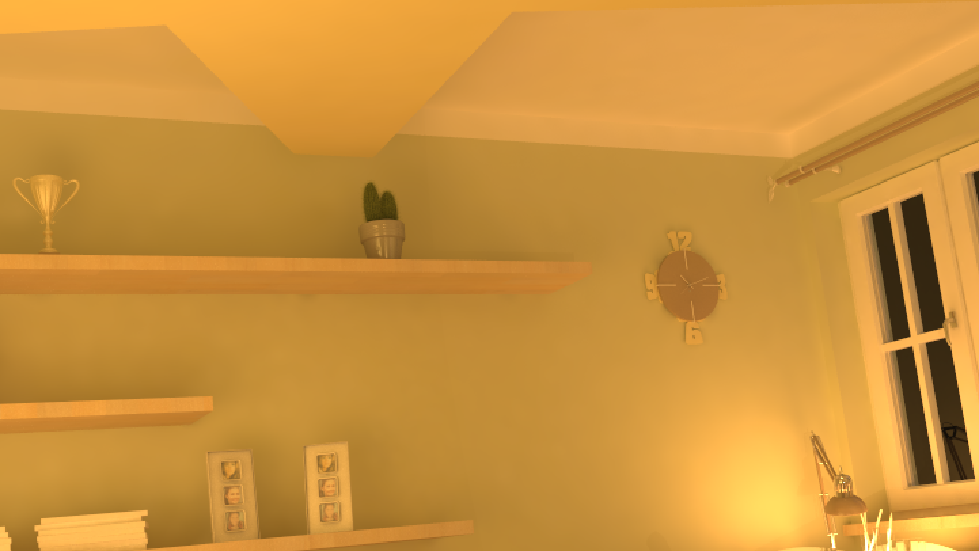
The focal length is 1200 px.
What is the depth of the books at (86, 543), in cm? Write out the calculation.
Endpoints: (38, 545), (148, 540)
Real size ~ 29.8 cm
Apparent size = sqrt((148 - 38)**2 + (545 - 540)**2) = 110 px
Depth = focal length * real size / apparent size = 1200 * 29.8 / 110 = 325.1 cm
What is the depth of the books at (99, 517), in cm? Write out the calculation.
Endpoints: (39, 523), (147, 515)
Real size ~ 29.6 cm
Apparent size = sqrt((147 - 39)**2 + (523 - 515)**2) = 108 px
Depth = focal length * real size / apparent size = 1200 * 29.6 / 108 = 328.9 cm
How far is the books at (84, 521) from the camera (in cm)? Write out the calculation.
Endpoints: (39, 522), (148, 516)
Real size ~ 29.6 cm
Apparent size = sqrt((148 - 39)**2 + (522 - 516)**2) = 109 px
Depth = focal length * real size / apparent size = 1200 * 29.6 / 109 = 325.9 cm
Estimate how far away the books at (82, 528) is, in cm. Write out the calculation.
Endpoints: (35, 531), (145, 526)
Real size ~ 29.6 cm
Apparent size = sqrt((145 - 35)**2 + (531 - 526)**2) = 110 px
Depth = focal length * real size / apparent size = 1200 * 29.6 / 110 = 322.9 cm
